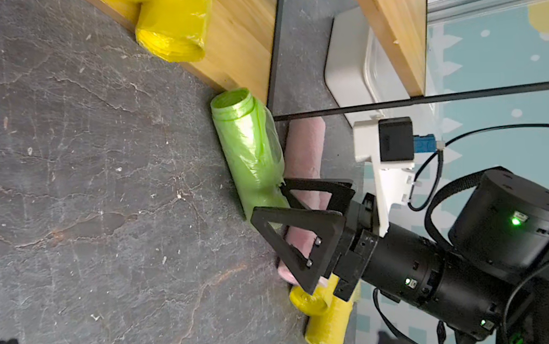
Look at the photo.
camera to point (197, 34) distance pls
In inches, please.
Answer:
It's 10.6 in away.
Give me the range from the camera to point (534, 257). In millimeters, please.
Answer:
Somewhere near 304 mm.
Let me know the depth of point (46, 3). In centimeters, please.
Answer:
About 21.1 cm from the camera.
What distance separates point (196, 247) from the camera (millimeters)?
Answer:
That's 341 mm.
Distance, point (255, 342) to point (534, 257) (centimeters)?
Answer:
That's roughly 26.8 cm.
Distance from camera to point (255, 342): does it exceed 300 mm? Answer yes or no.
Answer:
Yes
